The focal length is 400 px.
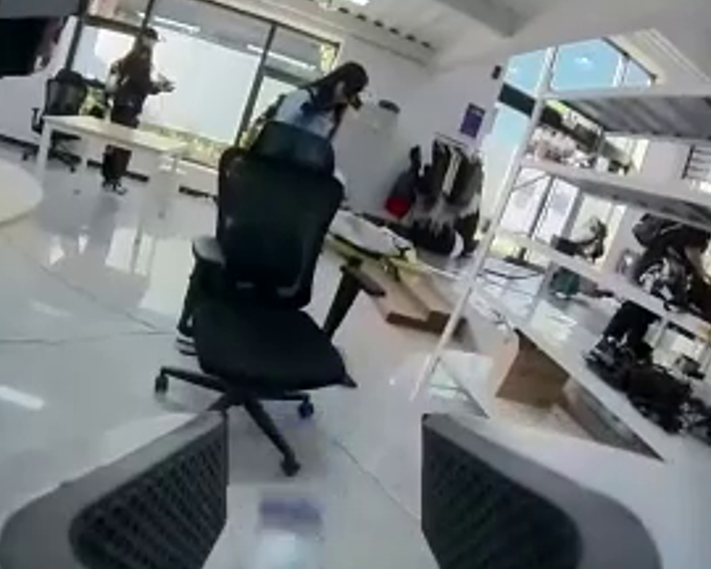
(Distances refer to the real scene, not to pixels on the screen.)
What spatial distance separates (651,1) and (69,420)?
398.9cm

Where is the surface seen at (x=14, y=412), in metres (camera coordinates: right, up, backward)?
(-1.229, -0.521, -1.151)

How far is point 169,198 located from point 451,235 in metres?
4.27

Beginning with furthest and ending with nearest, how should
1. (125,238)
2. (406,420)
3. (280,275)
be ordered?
(125,238) → (406,420) → (280,275)

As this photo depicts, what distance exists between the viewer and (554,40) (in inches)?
118.96

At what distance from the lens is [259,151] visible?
4.858 ft

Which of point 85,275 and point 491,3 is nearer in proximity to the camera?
point 85,275

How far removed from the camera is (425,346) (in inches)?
121.25

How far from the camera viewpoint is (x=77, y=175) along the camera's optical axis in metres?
4.11

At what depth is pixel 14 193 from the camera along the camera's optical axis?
91.7 centimetres

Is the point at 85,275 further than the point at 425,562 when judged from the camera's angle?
Yes

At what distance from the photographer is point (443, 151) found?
5.71 metres

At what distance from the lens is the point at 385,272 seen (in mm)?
2016

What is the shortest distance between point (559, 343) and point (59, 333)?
7.973 ft

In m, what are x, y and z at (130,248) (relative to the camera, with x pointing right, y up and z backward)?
(-1.776, 0.243, -2.832)

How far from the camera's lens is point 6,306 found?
1.60 m

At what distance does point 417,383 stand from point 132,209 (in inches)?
129.73

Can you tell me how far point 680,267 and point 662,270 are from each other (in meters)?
0.08

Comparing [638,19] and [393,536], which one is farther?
[638,19]

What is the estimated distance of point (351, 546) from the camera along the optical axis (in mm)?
1291

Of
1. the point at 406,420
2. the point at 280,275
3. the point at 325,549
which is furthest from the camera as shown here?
the point at 406,420

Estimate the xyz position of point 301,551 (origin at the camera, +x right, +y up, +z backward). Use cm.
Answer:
(-15.8, -88.8, -120.7)

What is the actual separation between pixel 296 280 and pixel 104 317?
1152mm
